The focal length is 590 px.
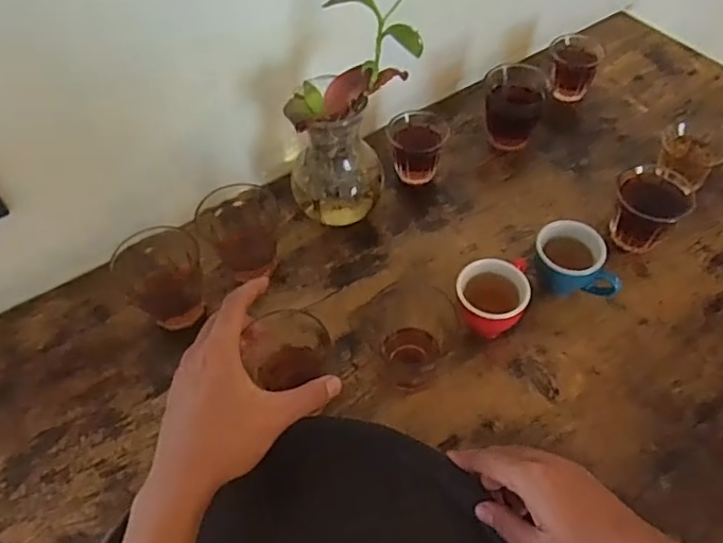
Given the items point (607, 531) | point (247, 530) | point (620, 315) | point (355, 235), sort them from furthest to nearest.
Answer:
point (355, 235) → point (620, 315) → point (247, 530) → point (607, 531)

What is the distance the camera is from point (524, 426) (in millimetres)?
510

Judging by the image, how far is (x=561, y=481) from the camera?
0.404 meters

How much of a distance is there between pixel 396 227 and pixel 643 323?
0.877ft

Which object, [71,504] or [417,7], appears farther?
[417,7]

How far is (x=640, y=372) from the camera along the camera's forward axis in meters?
0.529

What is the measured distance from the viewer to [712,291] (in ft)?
1.859

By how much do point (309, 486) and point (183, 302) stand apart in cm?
22.0

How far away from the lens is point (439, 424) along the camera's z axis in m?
0.521

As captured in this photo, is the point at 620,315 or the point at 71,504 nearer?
the point at 71,504

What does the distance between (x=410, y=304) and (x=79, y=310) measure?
13.06 inches

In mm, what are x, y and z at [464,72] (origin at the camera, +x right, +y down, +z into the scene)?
(133, -256, 754)

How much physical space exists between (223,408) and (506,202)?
0.402 meters

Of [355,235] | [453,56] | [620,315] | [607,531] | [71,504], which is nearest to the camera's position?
[607,531]

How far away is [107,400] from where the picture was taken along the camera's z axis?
0.549m

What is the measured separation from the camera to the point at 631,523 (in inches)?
15.49

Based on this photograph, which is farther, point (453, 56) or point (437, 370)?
point (453, 56)

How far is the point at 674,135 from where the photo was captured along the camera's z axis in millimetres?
636

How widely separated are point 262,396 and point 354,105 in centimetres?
27.9

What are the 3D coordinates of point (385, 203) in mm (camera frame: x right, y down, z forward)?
(28, -77, 671)

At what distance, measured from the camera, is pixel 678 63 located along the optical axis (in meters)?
0.781

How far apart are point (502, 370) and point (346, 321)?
154mm

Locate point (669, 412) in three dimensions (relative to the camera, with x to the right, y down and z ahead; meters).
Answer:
(0.266, 0.122, 0.508)
